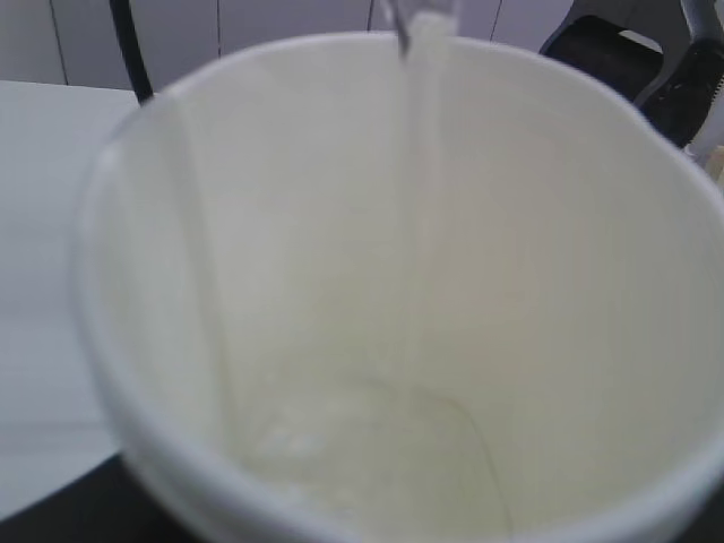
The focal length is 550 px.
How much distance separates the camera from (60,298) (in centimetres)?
37.0

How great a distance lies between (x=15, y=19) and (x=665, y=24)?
1327mm

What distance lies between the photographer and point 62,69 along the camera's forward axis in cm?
136.2

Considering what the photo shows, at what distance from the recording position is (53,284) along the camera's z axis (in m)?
0.38

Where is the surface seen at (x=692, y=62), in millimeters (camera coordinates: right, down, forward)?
(165, -95, 280)

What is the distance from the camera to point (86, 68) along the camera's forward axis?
53.72 inches

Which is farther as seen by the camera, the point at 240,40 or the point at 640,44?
the point at 240,40

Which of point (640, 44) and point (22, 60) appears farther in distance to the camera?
point (22, 60)

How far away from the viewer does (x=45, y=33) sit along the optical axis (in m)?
1.28

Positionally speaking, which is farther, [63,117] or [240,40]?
[240,40]

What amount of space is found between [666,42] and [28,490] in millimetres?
387

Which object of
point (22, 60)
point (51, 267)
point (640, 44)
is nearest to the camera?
point (640, 44)

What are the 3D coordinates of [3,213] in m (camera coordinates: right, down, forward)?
(-0.274, -0.031, 0.430)

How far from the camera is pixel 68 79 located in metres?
1.38

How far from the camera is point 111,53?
134.4 centimetres

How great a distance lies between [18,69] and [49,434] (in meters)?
1.23

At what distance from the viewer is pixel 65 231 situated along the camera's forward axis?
42.4cm

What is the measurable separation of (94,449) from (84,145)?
1.077 ft

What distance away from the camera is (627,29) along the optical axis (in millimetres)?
308

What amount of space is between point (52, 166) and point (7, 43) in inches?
36.78

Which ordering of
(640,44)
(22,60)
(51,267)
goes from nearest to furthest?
(640,44) < (51,267) < (22,60)

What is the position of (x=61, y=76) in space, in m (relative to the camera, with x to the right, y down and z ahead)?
(-0.730, -0.430, 1.365)

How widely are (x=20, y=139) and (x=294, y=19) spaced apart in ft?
2.89
